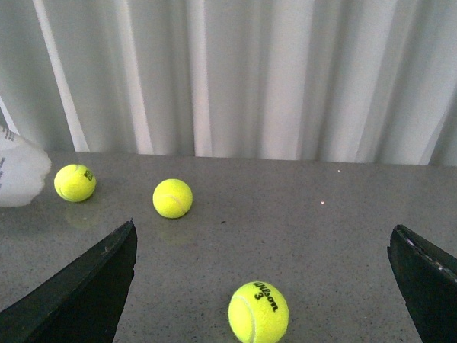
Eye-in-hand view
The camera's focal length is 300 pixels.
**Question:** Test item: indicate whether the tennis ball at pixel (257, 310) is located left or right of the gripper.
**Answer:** right

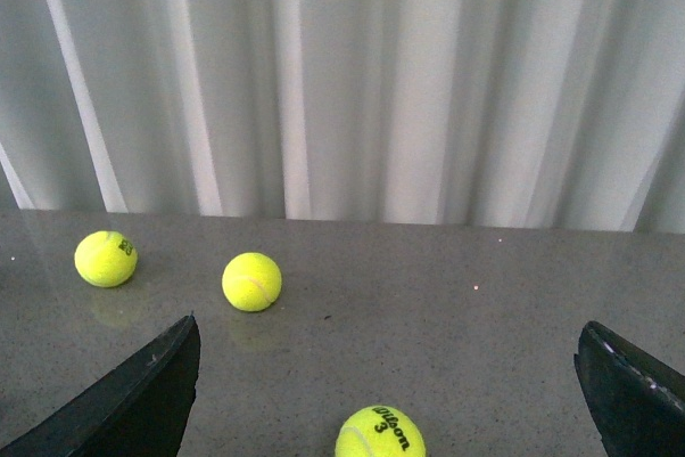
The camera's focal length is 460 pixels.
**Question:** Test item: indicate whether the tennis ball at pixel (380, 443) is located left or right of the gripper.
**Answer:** right

